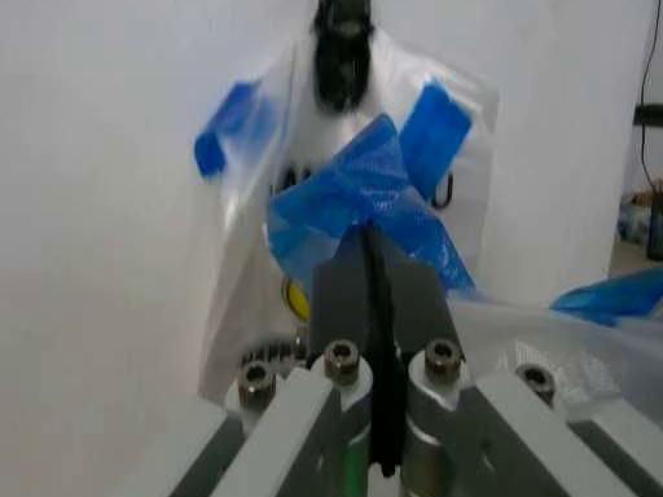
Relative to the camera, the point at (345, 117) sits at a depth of 44 cm.
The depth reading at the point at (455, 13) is 48 cm.
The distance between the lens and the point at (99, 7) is 35 cm.
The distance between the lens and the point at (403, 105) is 43 cm.
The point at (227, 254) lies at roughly 35 cm from the camera.
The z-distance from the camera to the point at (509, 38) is 52 cm.
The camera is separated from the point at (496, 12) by 51 cm.
